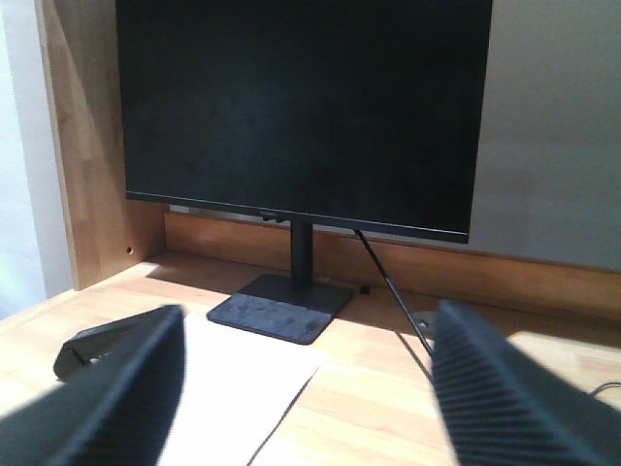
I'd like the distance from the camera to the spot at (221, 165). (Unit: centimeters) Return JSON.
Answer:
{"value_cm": 69.9}
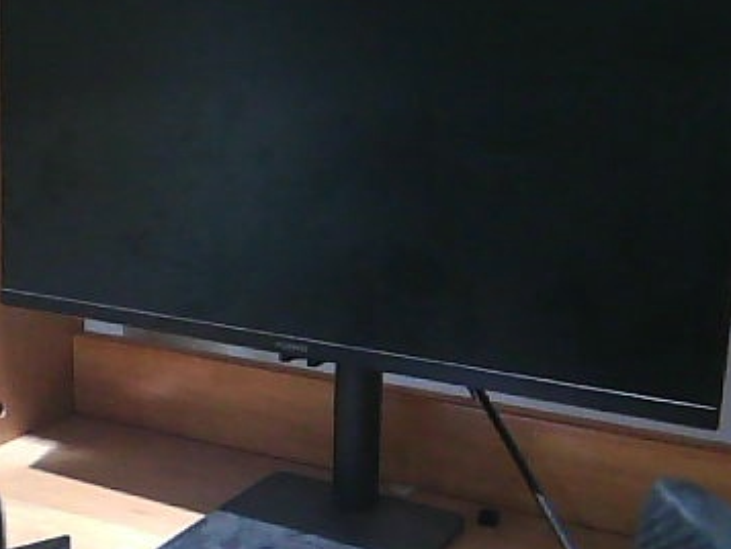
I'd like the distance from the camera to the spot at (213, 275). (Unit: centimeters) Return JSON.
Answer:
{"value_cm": 70.4}
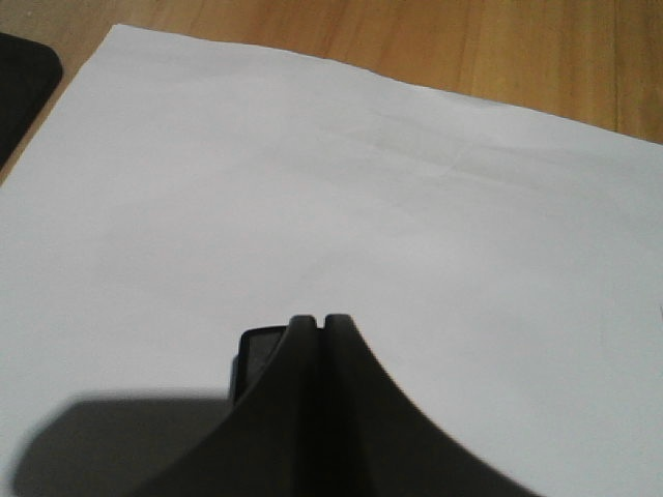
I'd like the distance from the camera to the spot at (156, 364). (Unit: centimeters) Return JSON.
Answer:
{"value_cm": 19.3}
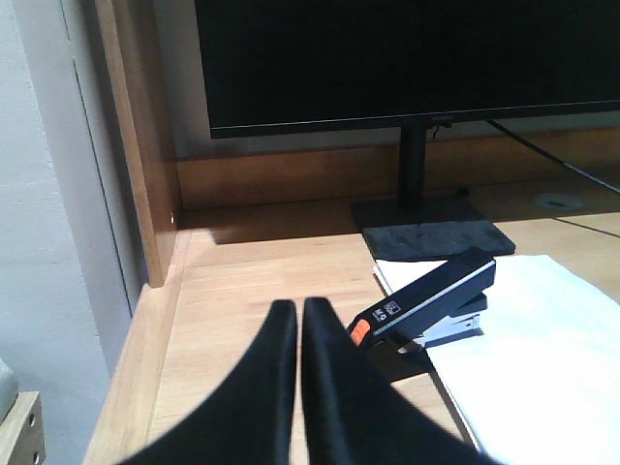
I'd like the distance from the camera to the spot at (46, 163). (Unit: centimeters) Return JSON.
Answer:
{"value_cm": 46.5}
